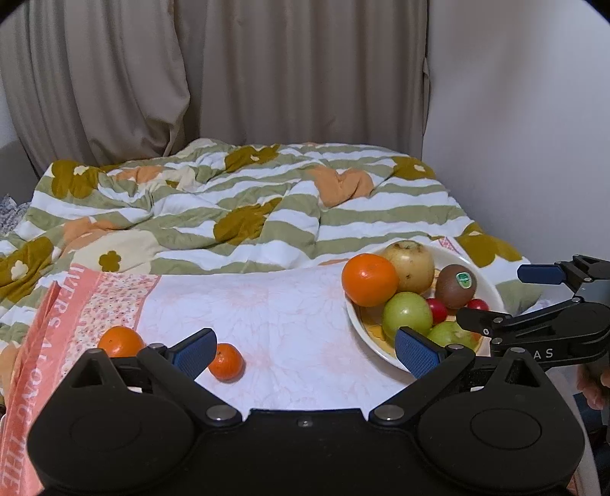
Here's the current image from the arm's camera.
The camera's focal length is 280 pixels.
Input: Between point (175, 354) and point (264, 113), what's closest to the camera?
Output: point (175, 354)
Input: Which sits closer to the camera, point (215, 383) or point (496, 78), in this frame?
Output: point (215, 383)
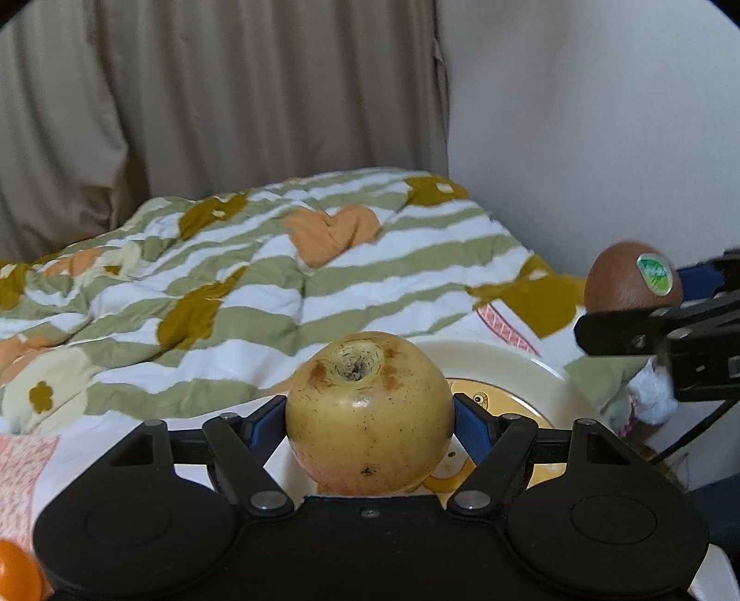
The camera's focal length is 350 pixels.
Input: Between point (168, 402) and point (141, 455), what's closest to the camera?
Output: point (141, 455)
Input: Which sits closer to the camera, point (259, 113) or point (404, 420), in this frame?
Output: point (404, 420)
